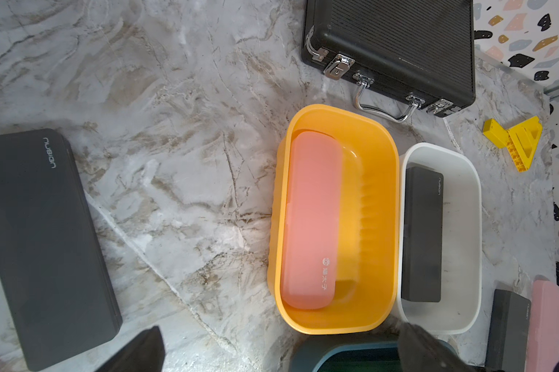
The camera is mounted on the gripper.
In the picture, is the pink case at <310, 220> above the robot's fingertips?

Yes.

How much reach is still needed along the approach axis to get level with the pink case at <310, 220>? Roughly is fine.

About 210 millimeters.

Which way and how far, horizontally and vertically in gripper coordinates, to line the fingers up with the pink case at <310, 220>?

Right: 37 millimeters; down: 76 millimeters.

